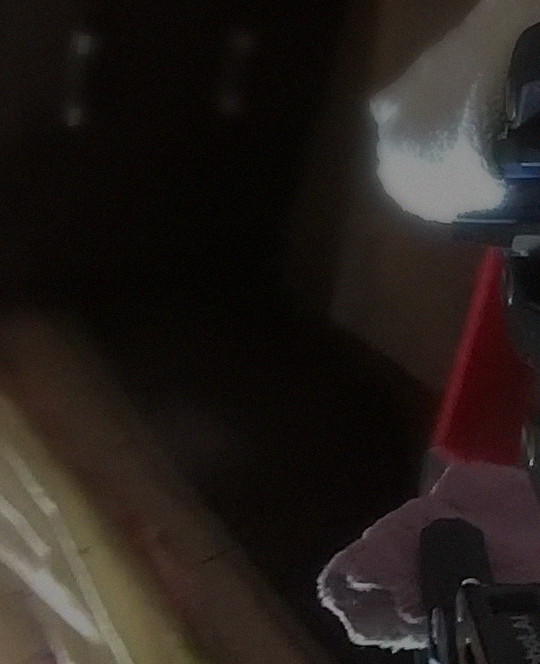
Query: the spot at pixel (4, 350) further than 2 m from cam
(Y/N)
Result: N
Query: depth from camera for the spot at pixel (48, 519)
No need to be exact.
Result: ~0.60 m
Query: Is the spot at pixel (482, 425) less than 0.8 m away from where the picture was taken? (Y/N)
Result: Y
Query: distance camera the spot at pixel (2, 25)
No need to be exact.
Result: ~0.57 m
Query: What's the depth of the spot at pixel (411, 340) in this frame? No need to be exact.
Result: ~0.51 m
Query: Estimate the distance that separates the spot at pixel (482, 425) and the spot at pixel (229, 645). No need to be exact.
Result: ~0.26 m
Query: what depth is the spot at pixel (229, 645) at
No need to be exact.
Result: ~0.52 m
